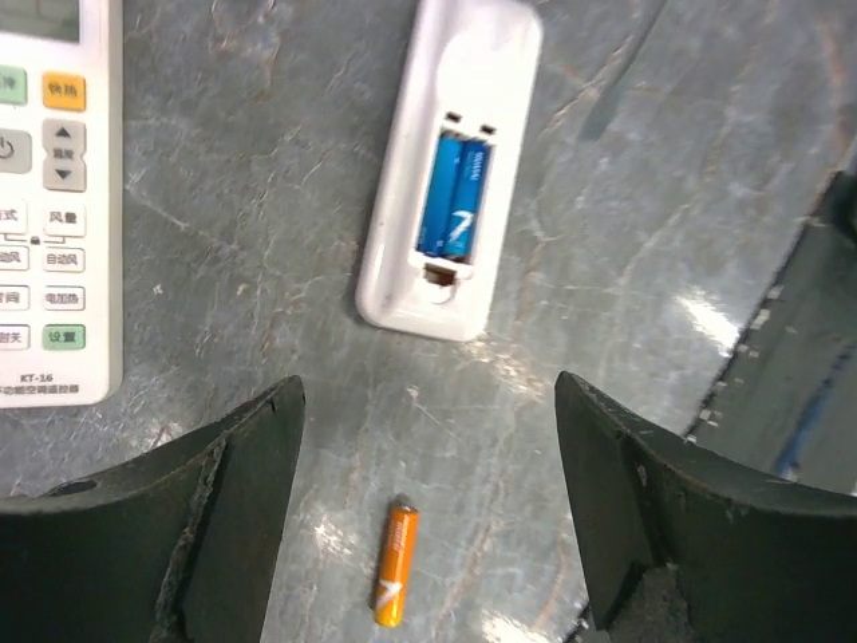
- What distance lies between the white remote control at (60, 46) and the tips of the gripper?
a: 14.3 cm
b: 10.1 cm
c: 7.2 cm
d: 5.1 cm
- a
